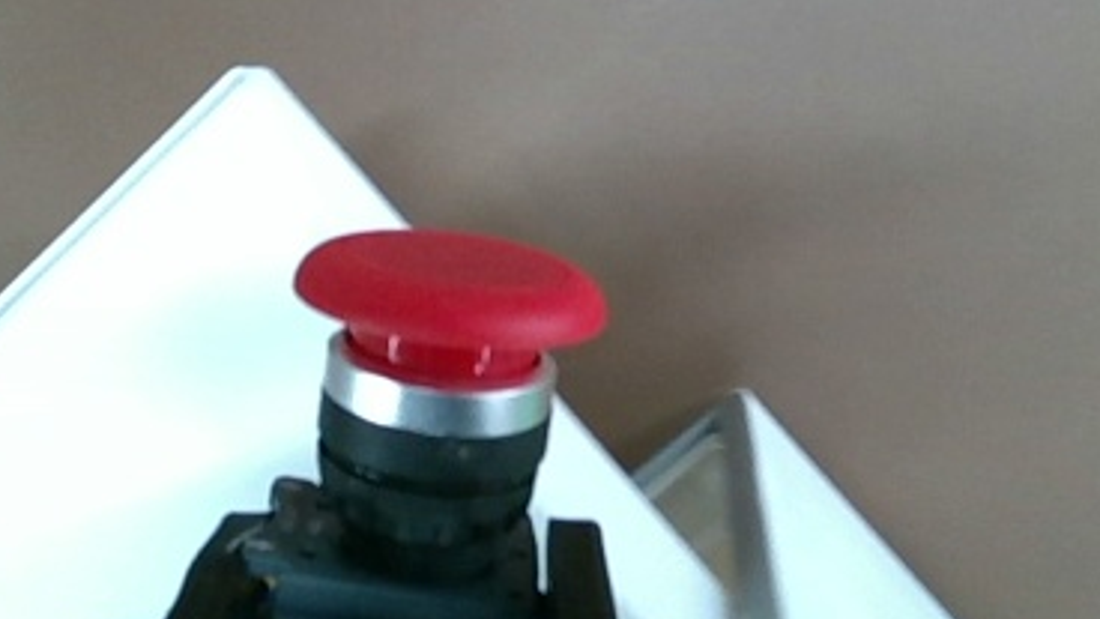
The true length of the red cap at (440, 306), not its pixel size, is 4 cm.
